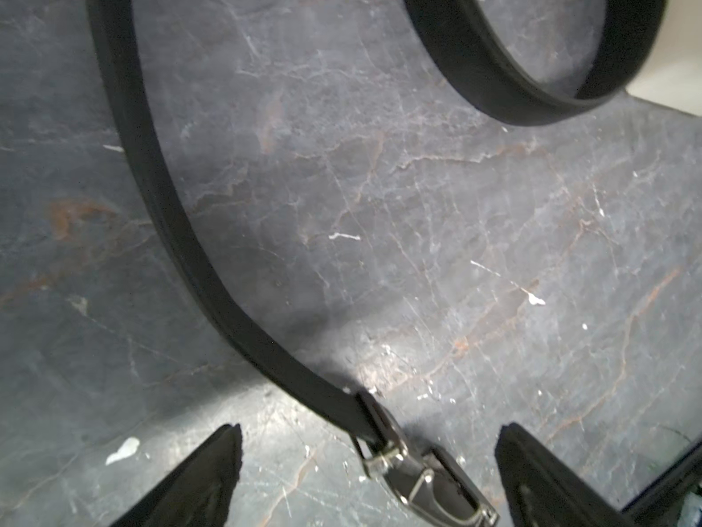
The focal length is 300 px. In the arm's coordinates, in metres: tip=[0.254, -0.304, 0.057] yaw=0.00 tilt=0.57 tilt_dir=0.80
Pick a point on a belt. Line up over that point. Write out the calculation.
Belt: at (425, 477)
Where the gripper would land: (323, 369)
Offset right in the picture: about 0.030 m
Offset up in the picture: about -0.032 m
Picture right, in the arm's axes = (cos(yaw), sin(yaw)) = (cos(0.00), sin(0.00)) = (1.000, 0.000)
Picture up, in the arm's axes = (-sin(yaw), cos(yaw)) = (0.000, 1.000)
Move = offset right * picture right + offset up * picture up = 0.030 * (1.000, 0.000) + (-0.032) * (0.000, 1.000) = (0.030, -0.032) m
Goal = tip + move = (0.254, -0.304) + (0.030, -0.032) = (0.284, -0.336) m
Distance to move = sqrt(0.030^2 + (-0.032)^2) = 0.044 m
Lined up already (within 0.02 m)? 0.044 >= 0.02, so no
